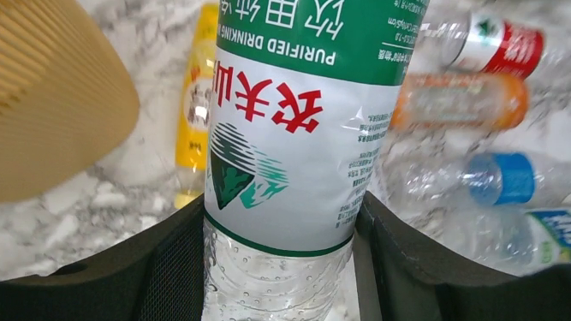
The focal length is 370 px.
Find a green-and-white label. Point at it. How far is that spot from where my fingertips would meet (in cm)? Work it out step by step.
Where the fingertips would meet: at (283, 198), depth ≈ 14.9 cm
Green-and-white label: at (322, 6), depth ≈ 7.9 cm
Forward = object depth − fingertip depth = 7.9 − 14.9 = -7.0 cm
Right of the fingertips ≈ 1.2 cm
Down from the fingertips ≈ -4.9 cm
Straight-line distance = √(forward² + right² + down²) = √((-7.0)² + 1.2² + (-4.9)²) = 8.6 cm
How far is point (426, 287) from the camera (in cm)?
6.2
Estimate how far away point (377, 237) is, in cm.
9.9
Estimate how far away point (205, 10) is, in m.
0.380
